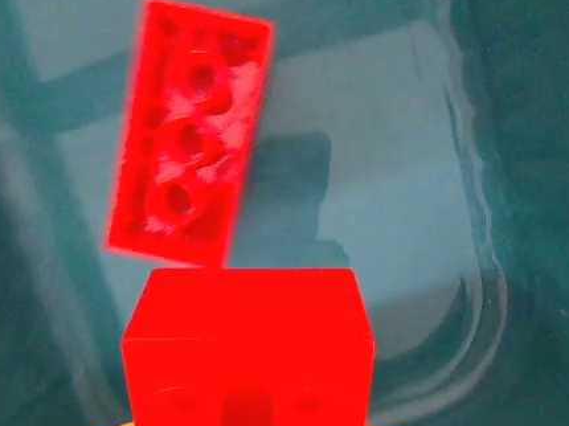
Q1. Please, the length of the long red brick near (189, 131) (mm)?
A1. In real life, the long red brick near (189, 131) is about 64 mm long.

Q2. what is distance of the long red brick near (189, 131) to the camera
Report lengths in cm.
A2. The long red brick near (189, 131) appears at a camera distance of 13.3 cm.

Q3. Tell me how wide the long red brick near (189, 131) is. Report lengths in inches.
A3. The estimated width of the long red brick near (189, 131) is 1.3 in.

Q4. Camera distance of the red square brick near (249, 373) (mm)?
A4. In camera coordinates, the red square brick near (249, 373) has a depth of 65 mm.

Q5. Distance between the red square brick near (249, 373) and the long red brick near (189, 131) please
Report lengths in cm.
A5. The direct distance between the red square brick near (249, 373) and the long red brick near (189, 131) works out to 8.5 cm.

